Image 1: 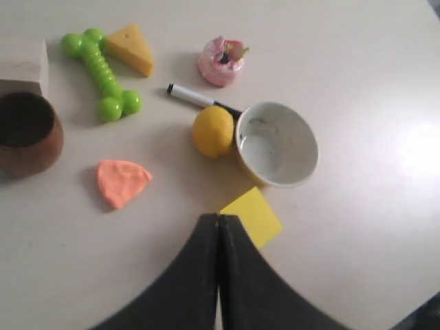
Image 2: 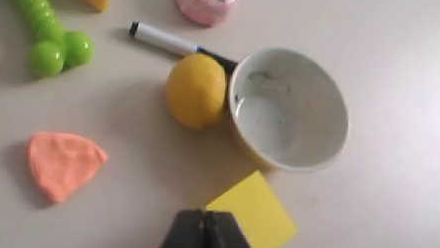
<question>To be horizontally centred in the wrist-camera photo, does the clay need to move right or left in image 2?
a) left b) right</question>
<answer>b</answer>
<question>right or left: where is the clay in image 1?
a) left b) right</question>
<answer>a</answer>
